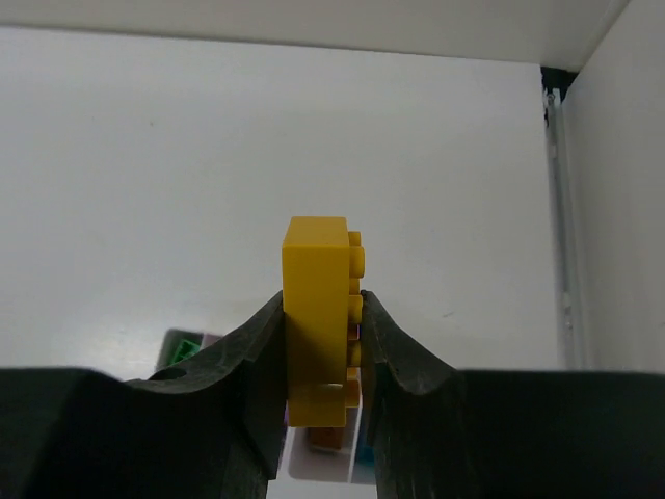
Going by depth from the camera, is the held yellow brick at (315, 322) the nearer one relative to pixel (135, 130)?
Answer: yes
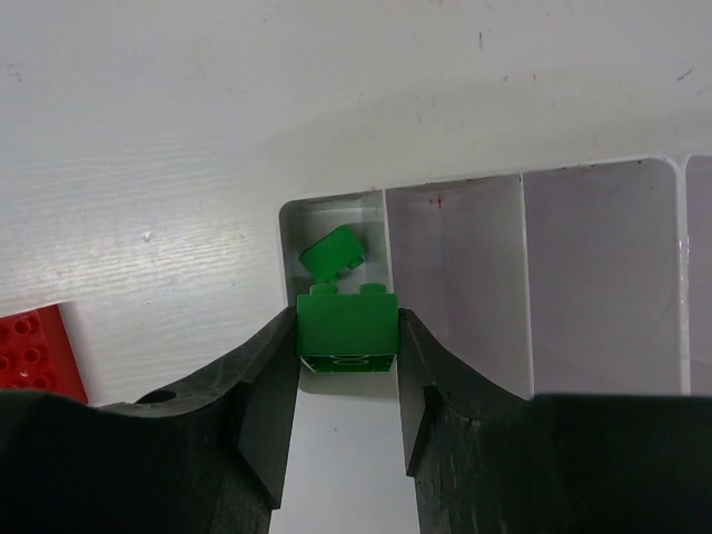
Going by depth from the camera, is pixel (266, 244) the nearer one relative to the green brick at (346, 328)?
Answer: no
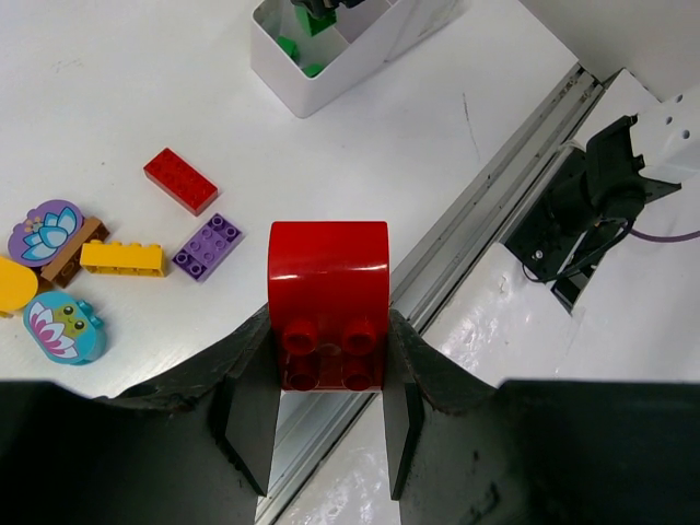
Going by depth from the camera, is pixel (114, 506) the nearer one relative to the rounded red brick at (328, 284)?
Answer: yes
